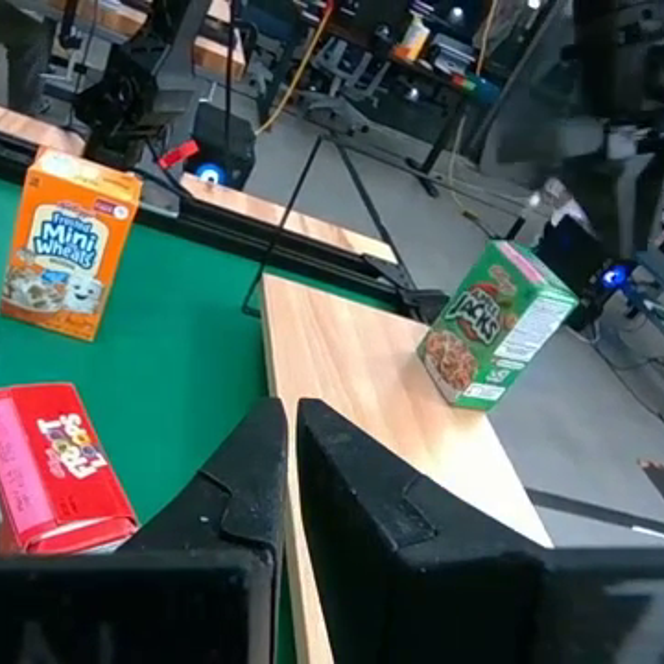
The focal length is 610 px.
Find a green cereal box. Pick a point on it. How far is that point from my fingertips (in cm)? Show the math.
Where the fingertips would meet: pixel (304, 431), depth ~ 10.9 cm
Green cereal box: pixel (509, 307), depth ~ 44.4 cm
Forward = object depth - fingertip depth = 44.4 - 10.9 = 33.5 cm
Right of the fingertips ~ 18.4 cm
Down from the fingertips ~ -3.4 cm
Straight-line distance = sqrt(forward**2 + right**2 + down**2) = sqrt(33.5**2 + 18.4**2 + (-3.4)**2) = 38.4 cm
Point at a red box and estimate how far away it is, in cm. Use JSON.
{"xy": [37, 500], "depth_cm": 19.7}
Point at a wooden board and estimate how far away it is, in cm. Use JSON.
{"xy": [342, 358], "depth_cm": 49.1}
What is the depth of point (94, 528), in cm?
19.7
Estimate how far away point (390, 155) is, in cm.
448.6
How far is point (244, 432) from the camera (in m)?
0.090
